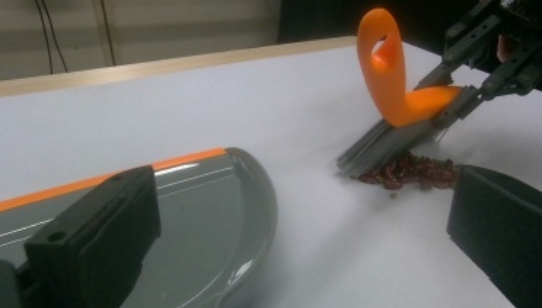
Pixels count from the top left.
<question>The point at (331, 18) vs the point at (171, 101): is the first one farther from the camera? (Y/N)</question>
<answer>Y</answer>
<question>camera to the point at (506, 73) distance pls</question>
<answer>23.2cm</answer>
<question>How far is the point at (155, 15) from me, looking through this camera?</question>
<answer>138.8cm</answer>
